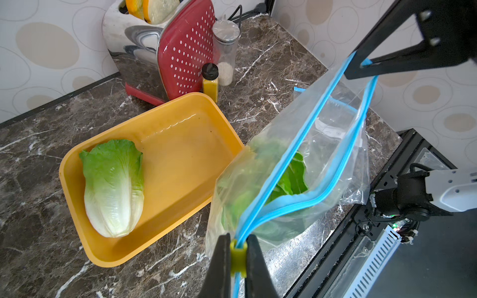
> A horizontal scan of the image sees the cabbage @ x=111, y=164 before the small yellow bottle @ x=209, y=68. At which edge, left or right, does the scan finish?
right
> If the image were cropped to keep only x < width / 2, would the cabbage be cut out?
no
